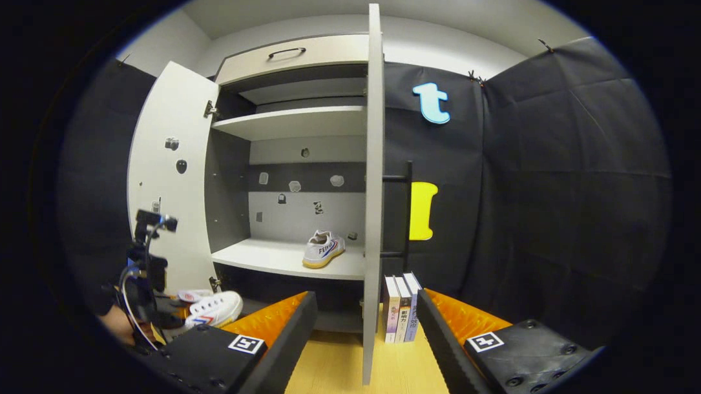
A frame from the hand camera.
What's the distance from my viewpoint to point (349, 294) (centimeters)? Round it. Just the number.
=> 65
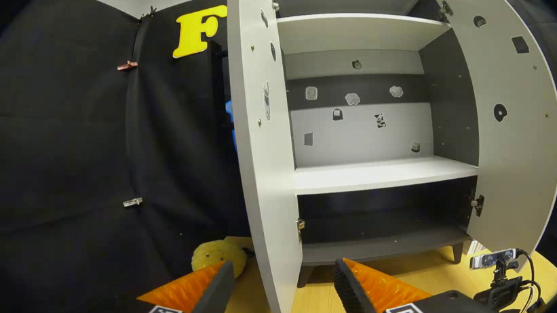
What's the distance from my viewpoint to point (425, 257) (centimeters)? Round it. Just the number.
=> 49
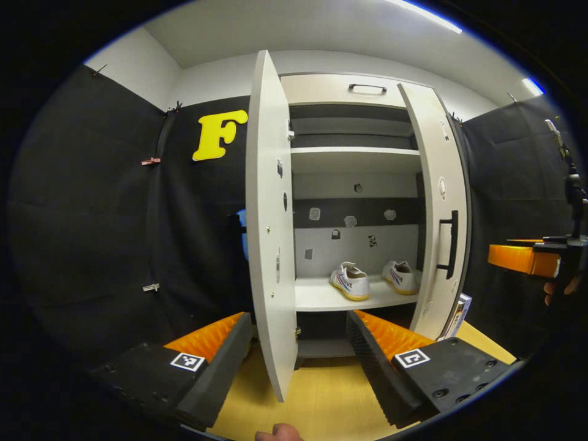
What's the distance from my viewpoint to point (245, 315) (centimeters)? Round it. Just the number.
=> 14
